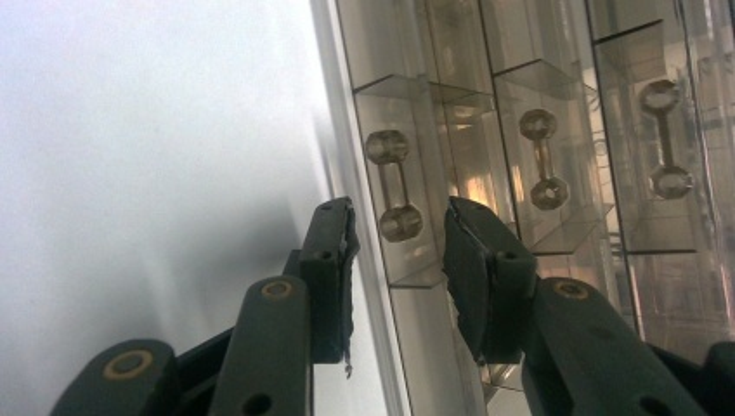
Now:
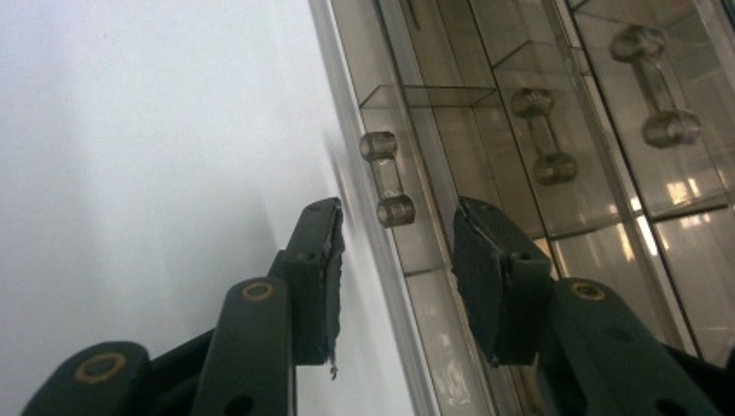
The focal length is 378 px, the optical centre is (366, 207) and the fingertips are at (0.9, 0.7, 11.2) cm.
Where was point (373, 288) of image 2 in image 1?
[357, 301]
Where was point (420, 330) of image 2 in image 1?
[400, 343]
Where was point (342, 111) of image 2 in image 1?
[333, 96]
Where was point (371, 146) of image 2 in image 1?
[386, 147]
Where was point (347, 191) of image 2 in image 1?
[336, 191]
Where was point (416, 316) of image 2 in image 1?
[398, 328]
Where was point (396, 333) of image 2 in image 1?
[376, 347]
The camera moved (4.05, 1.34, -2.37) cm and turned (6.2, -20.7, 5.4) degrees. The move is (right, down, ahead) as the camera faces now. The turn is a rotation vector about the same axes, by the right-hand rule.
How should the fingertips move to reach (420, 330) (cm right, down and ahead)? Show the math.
Match in image 1: (400, 343)
Lens distortion: small
Without the rotation = (400, 343) rotated by (-6.2, 20.7, -5.4) degrees = (573, 399)
Shift in x = 573 - 420 = 153 px
Pixels from centre = 573 - 366 = 207 px
Depth = (focal length * move right - pixels from centre * move ahead) / shift = (378 * 4.05 - 207 * (-2.37)) / 153 = (1530.9 - (-490.59)) / 153 = 2021.49 / 153 = 13.2 cm
Right of the camera = (x - centre x) * depth / focal length = (420 - 366) * 13.2 / 378 = 1.9 cm
Down from the camera = (y - centre y) * depth / focal length = (330 - 207) * 13.2 / 378 = 4.3 cm
From the fingertips = (right, down, depth) - fingertips = (1.9, 4.3, 13.2) - (0.9, 0.7, 11.2) = (1.0, 3.6, 2.0) cm
If I closed now, would that point be between the fingertips? no
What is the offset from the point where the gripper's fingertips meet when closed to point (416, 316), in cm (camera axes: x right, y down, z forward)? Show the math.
Match in image 1: (398, 328)
Lens distortion: small
Without the rotation = (398, 328) rotated by (-6.2, 20.7, -5.4) degrees = (568, 381)
Shift in x = 568 - 416 = 152 px
Pixels from centre = 568 - 366 = 202 px
Depth = (focal length * move right - pixels from centre * move ahead) / shift = (378 * 4.05 - 202 * (-2.37)) / 152 = (1530.9 - (-478.74)) / 152 = 2009.64 / 152 = 13.2 cm
Right of the camera = (x - centre x) * depth / focal length = (416 - 366) * 13.2 / 378 = 1.7 cm
Down from the camera = (y - centre y) * depth / focal length = (316 - 207) * 13.2 / 378 = 3.8 cm
From the fingertips = (right, down, depth) - fingertips = (1.7, 3.8, 13.2) - (0.9, 0.7, 11.2) = (0.8, 3.1, 2.0) cm
If I closed now, would that point be between the fingertips? no
